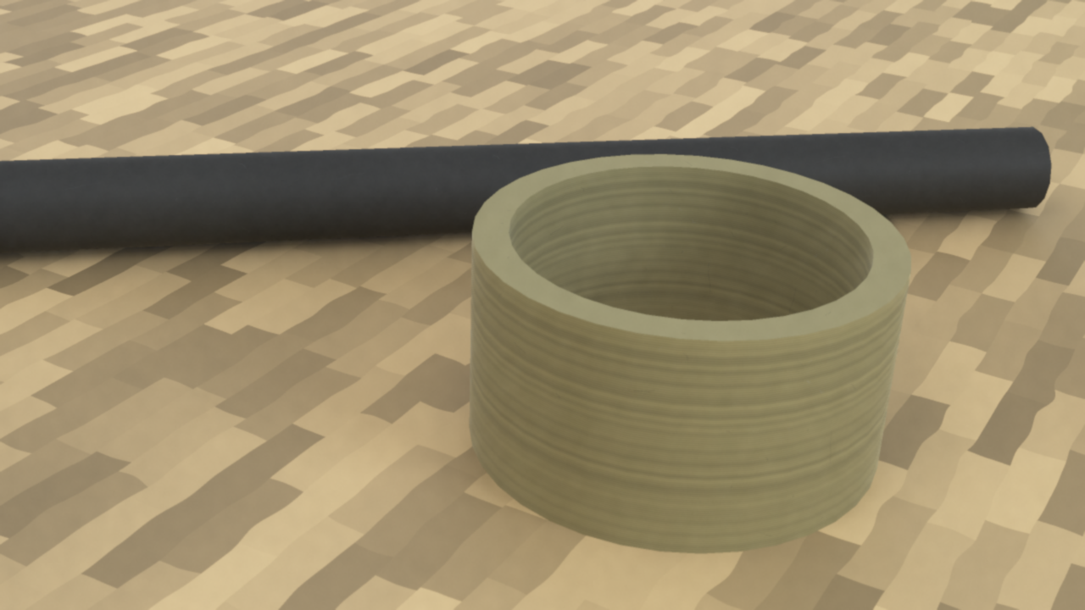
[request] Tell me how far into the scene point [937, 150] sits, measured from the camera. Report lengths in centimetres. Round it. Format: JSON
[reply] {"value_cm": 42}
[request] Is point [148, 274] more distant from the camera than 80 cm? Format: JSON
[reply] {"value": false}
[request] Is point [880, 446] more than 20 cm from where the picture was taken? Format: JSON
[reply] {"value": true}
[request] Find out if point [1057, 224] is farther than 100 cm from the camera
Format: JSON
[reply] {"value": false}
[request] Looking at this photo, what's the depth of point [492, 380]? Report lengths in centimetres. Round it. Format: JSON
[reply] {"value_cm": 29}
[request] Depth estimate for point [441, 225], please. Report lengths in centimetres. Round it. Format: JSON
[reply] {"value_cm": 40}
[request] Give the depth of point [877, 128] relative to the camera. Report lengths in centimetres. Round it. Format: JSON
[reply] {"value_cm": 50}
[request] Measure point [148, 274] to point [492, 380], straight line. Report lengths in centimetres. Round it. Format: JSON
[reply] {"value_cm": 13}
